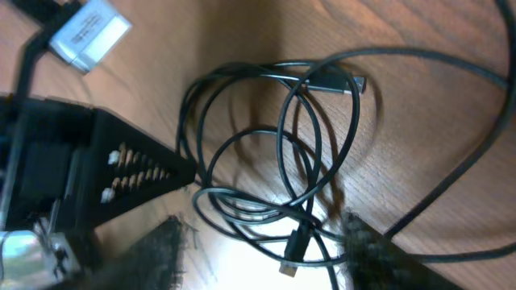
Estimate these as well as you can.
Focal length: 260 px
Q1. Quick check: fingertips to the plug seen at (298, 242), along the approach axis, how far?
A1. About 62 mm.

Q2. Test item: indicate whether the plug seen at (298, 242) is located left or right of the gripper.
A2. Right.

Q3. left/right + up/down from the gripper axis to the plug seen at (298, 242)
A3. Right: 29 mm / down: 63 mm.

